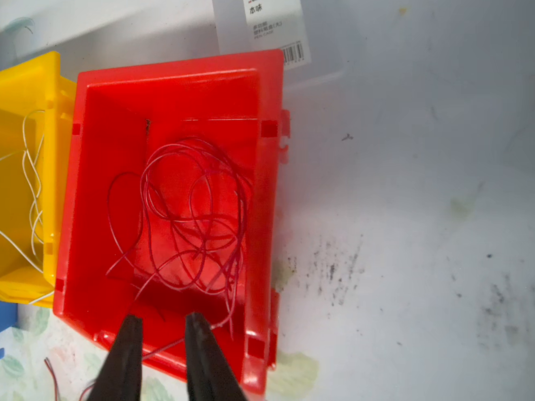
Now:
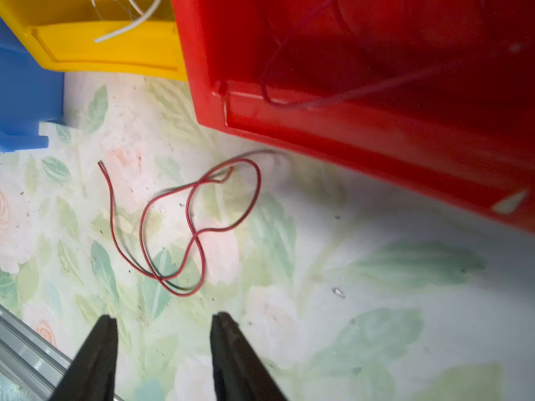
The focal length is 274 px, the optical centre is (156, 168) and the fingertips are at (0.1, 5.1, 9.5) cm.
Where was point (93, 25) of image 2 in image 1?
[29, 285]
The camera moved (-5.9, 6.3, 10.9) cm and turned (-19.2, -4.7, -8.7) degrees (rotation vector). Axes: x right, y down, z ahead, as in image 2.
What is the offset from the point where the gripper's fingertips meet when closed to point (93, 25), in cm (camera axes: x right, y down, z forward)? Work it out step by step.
In image 1: (29, 285)
Lens distortion: small, but non-square pixels can throw off triangulation
Estimated depth ~ 13.7 cm
Right of the camera ~ -3.2 cm
Down from the camera ~ -6.7 cm
Offset = (right, down, depth) - fingertips = (-3.2, -6.7, 13.7) - (0.1, 5.1, 9.5) = (-3.3, -11.8, 4.2) cm
Between the fingers? no
